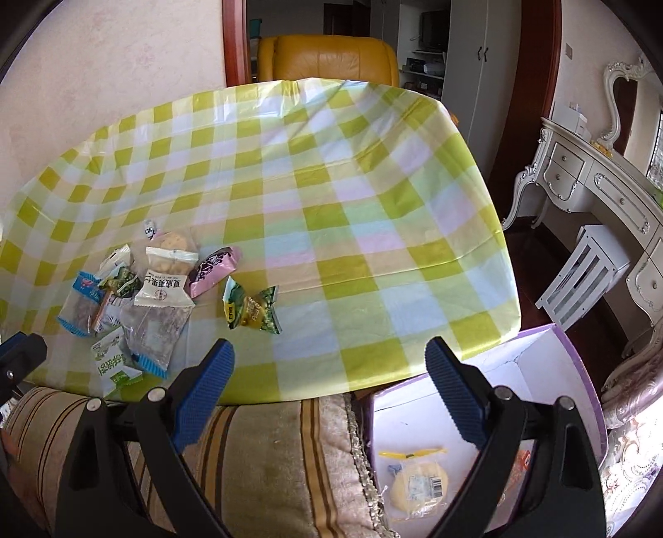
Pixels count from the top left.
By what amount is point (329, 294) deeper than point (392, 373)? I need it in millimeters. 55
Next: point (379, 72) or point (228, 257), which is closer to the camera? point (228, 257)
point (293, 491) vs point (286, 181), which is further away point (286, 181)
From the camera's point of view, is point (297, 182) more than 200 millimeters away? Yes.
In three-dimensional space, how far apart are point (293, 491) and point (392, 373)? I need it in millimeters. 131
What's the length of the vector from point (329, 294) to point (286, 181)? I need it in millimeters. 250
